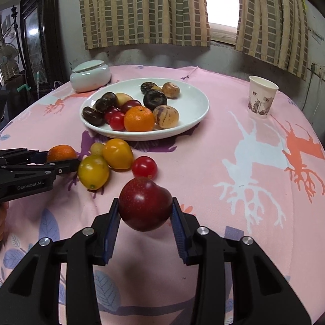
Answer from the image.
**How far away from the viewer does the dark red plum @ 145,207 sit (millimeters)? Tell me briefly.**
In this image, the depth of the dark red plum @ 145,207 is roughly 96 mm.

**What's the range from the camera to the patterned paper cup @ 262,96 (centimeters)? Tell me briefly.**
The distance between the lens and the patterned paper cup @ 262,96 is 25.5 cm.

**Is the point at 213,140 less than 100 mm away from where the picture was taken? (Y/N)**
N.

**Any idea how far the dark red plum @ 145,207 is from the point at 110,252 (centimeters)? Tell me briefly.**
The distance separating the dark red plum @ 145,207 and the point at 110,252 is roughly 3.7 cm.

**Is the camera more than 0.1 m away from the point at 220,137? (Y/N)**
Y.

